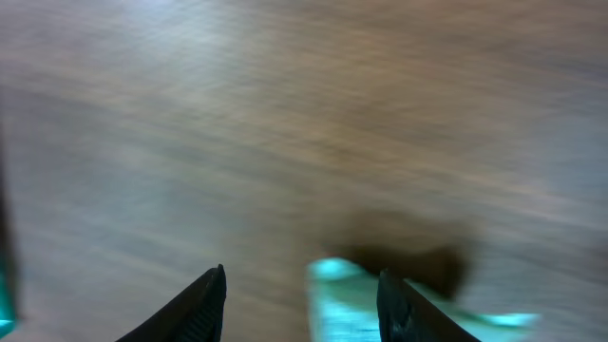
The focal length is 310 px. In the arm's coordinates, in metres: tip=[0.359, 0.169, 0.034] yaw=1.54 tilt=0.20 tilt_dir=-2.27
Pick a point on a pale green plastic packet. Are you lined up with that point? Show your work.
Pale green plastic packet: pixel (343, 289)
Where the gripper would land: (317, 218)
Gap right in the picture ≈ 0.013 m
Gap up in the picture ≈ -0.029 m
Picture right, in the arm's axes = (cos(yaw), sin(yaw)) = (cos(1.54), sin(1.54)) = (0.031, 1.000)
Picture up, in the arm's axes = (-sin(yaw), cos(yaw)) = (-1.000, 0.031)
Move = gap right × picture right + gap up × picture up = 0.013 × (0.031, 1.000) + (-0.029) × (-1.000, 0.031) = (0.029, 0.012) m
Target = tip + move = (0.359, 0.169) + (0.029, 0.012) = (0.388, 0.181) m
Length of the move = √(0.029² + 0.012²) = 0.031 m
Lined up (within 0.02 m)? 0.031 ≥ 0.02, so no
